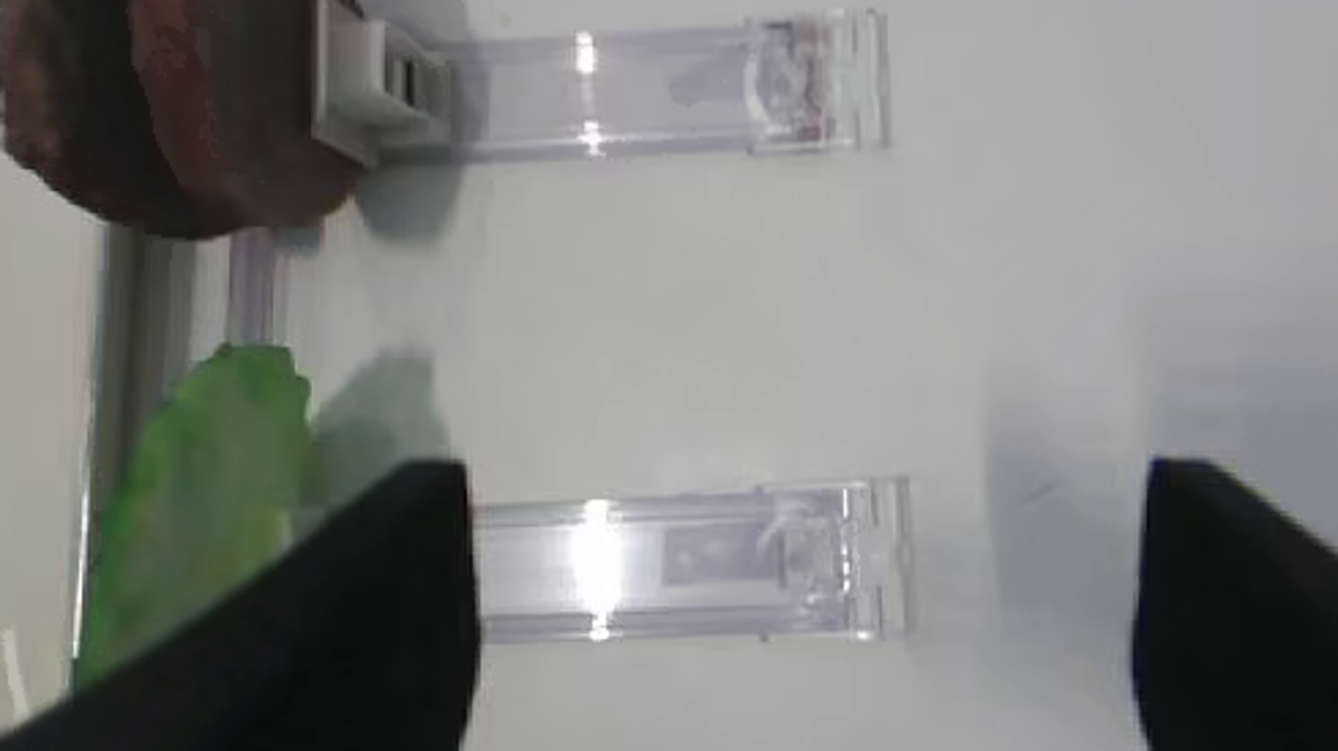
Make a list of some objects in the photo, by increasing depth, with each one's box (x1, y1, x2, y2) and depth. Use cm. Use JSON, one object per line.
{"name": "green leaf-shaped object", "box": [74, 347, 311, 688], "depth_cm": 27.6}
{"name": "clear plastic strip", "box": [475, 478, 912, 642], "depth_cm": 33.4}
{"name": "clear plastic strip", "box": [382, 11, 887, 164], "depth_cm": 35.7}

